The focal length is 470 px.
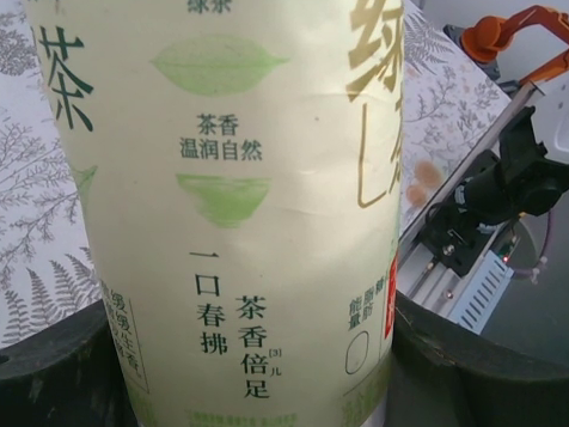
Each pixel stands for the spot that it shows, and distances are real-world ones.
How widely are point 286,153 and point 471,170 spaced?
59.4 cm

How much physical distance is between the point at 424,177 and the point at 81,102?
559mm

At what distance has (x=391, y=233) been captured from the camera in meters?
0.080

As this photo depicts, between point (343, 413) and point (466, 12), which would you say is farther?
point (466, 12)

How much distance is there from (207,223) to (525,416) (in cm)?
4.6

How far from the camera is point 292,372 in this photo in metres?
0.076

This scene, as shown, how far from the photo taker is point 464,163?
0.623 meters

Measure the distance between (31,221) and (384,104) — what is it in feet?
1.250

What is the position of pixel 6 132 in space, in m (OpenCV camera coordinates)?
(-0.245, -0.072, 0.397)

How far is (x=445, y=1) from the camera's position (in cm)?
78.2

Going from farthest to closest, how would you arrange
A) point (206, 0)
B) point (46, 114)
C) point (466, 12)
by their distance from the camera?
point (466, 12) → point (46, 114) → point (206, 0)

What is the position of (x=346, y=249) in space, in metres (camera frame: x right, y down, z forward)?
(0.009, 0.005, 0.071)

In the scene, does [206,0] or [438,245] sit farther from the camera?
[438,245]

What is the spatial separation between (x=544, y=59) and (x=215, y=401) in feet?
2.717

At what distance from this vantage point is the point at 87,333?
0.086 metres

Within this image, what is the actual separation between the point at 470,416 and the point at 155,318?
0.049 m

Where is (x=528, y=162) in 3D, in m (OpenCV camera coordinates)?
(0.234, -0.049, 0.460)

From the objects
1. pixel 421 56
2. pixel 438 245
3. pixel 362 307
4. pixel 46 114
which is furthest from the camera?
pixel 421 56

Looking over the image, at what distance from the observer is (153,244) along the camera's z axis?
0.217 feet

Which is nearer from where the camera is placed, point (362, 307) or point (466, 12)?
point (362, 307)

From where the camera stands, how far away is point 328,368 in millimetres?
80

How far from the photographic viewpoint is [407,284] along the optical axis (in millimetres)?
507

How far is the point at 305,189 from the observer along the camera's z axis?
0.064 m
